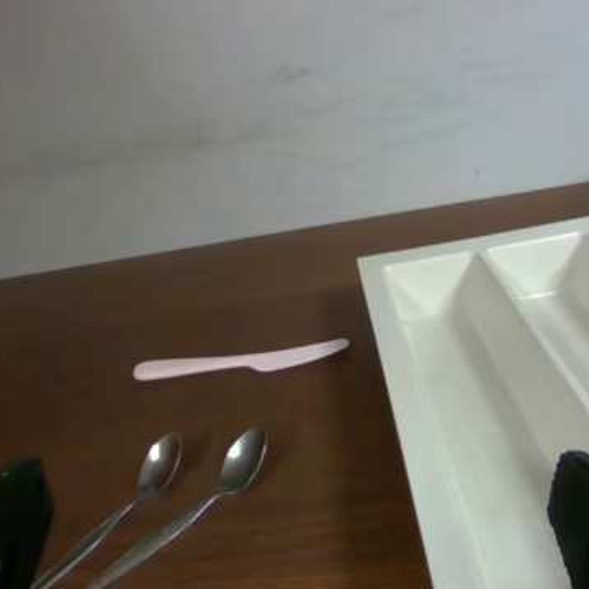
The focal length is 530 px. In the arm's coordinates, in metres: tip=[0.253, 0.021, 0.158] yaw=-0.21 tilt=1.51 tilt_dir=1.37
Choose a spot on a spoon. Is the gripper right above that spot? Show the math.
Spoon: at (162, 457)
Where the gripper would land: below the picture
Gap right in the picture ≈ -0.119 m
Gap up in the picture ≈ 0.172 m
Picture right, in the arm's axes = (cos(yaw), sin(yaw)) = (cos(-0.21), sin(-0.21)) = (0.978, -0.208)
Picture up, in the arm's axes = (-sin(yaw), cos(yaw)) = (0.208, 0.978)
Move = gap right × picture right + gap up × picture up = -0.119 × (0.978, -0.208) + 0.172 × (0.208, 0.978) = (-0.081, 0.193) m
Goal = tip + move = (0.253, 0.021) + (-0.081, 0.193) = (0.172, 0.214) m
Length of the move = √((-0.081)² + 0.193²) = 0.209 m
Lined up (within 0.02 m)? 0.209 ≥ 0.02, so no
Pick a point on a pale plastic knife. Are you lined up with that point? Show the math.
Pale plastic knife: at (275, 360)
Where the gripper would land: below the picture
Gap right in the picture ≈ -0.054 m
Gap up in the picture ≈ 0.266 m
Picture right, in the arm's axes = (cos(yaw), sin(yaw)) = (cos(-0.21), sin(-0.21)) = (0.978, -0.208)
Picture up, in the arm's axes = (-sin(yaw), cos(yaw)) = (0.208, 0.978)
Move = gap right × picture right + gap up × picture up = -0.054 × (0.978, -0.208) + 0.266 × (0.208, 0.978) = (0.003, 0.271) m
Goal = tip + move = (0.253, 0.021) + (0.003, 0.271) = (0.256, 0.292) m
Length of the move = √(0.003² + 0.271²) = 0.271 m
Lined up (within 0.02 m)? 0.271 ≥ 0.02, so no
